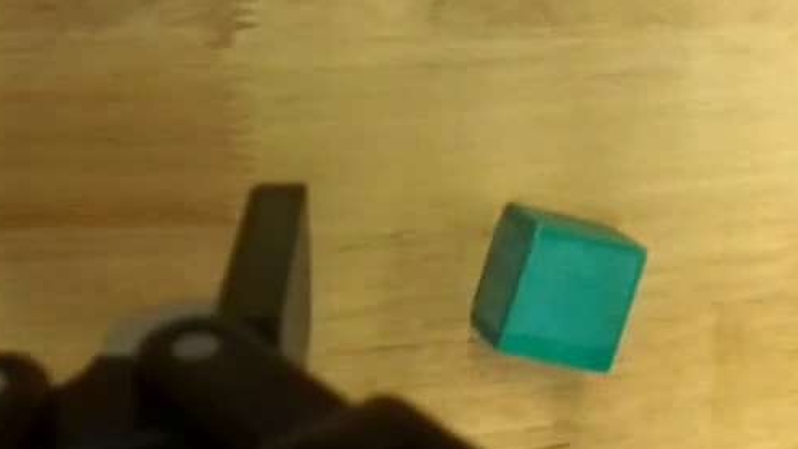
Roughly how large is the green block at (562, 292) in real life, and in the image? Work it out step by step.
True span ~ 3.9 cm
Edges: (484, 268), (628, 312)
Apparent span = sqrt((628 - 484)**2 + (312 - 268)**2) = 151 px
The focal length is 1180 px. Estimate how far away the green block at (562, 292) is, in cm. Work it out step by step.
Depth = focal length * true span / apparent span = 1180 * 3.9 / 151 = 30.5 cm
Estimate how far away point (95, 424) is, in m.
0.111
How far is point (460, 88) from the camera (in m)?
0.306
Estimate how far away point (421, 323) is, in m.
0.313
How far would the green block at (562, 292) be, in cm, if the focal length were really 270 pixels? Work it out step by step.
Depth = focal length * true span / apparent span = 270 * 3.9 / 151 = 7.0 cm
